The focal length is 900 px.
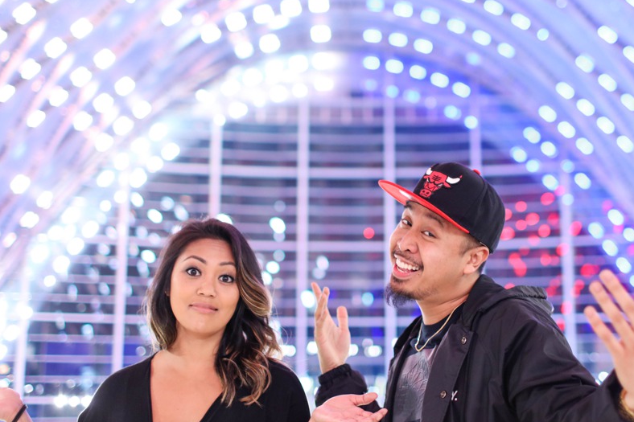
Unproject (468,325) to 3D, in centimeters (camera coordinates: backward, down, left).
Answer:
(-375, 48, -63)

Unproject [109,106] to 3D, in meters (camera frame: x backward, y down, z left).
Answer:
(-33.33, -3.80, 7.51)

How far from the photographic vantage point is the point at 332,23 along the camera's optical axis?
37.7 meters

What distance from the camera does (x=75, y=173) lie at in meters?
33.4

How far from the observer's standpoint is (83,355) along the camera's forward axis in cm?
3276

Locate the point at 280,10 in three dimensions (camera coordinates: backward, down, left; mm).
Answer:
(-35852, -7958, 1441)

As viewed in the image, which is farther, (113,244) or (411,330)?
(113,244)

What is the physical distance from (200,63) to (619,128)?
54.6ft

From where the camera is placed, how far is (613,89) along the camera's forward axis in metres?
31.6

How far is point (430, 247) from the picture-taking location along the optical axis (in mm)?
3947

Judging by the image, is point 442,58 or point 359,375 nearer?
point 359,375

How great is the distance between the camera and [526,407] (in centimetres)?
331

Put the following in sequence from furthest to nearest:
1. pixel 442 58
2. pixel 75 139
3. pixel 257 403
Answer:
pixel 442 58
pixel 75 139
pixel 257 403

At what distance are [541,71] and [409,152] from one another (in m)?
6.13

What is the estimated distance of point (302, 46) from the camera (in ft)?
126

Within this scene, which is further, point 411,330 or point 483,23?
point 483,23

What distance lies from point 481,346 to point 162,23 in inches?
1190

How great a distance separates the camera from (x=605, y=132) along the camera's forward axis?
3381 centimetres

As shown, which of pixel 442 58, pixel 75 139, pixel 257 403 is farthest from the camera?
pixel 442 58

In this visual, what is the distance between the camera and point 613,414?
9.28 ft

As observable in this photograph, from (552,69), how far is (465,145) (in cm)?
450

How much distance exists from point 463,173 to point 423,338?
78 cm

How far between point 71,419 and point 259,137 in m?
15.8
